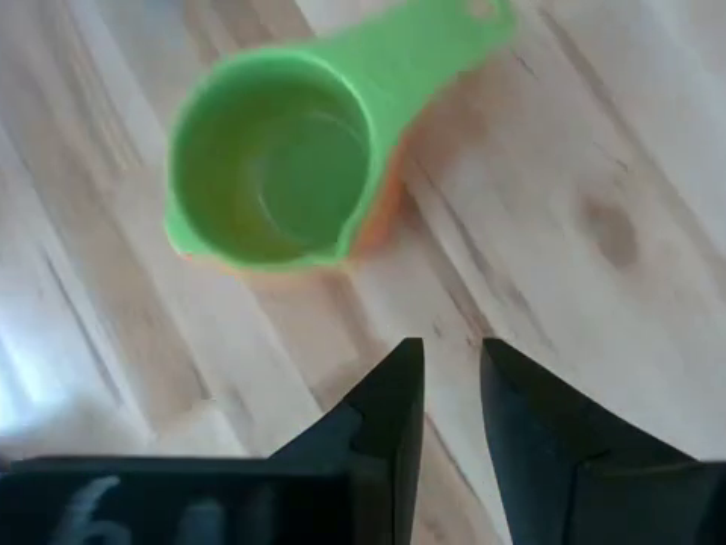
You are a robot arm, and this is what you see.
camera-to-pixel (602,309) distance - 200 mm
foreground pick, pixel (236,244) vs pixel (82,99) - pixel (236,244)
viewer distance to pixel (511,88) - 211 mm
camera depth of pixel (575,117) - 204 mm
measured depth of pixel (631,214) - 197 mm
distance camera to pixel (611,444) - 59 mm
